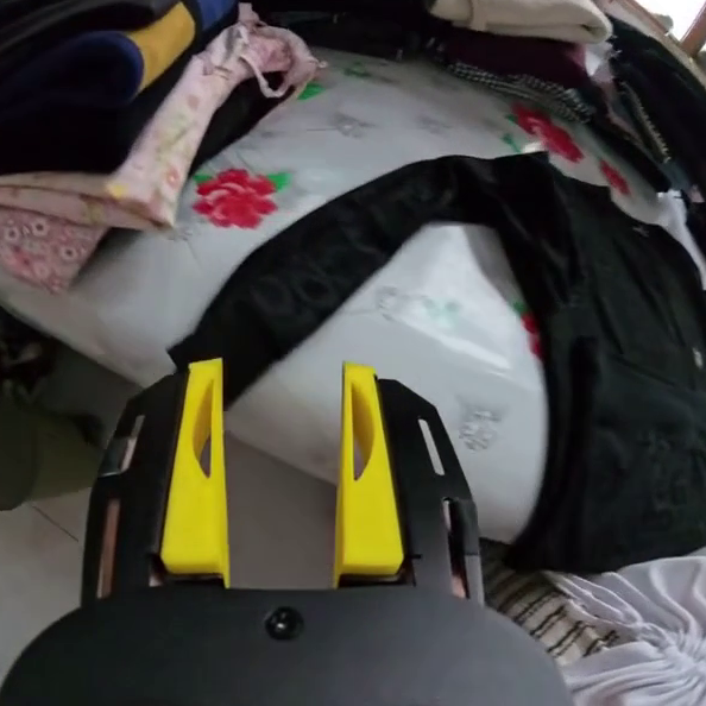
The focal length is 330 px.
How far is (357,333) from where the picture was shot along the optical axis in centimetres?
19.4

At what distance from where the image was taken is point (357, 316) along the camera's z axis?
0.646 feet

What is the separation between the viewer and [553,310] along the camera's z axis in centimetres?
22.9

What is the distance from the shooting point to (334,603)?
0.156 feet

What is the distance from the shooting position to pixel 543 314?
0.761 feet
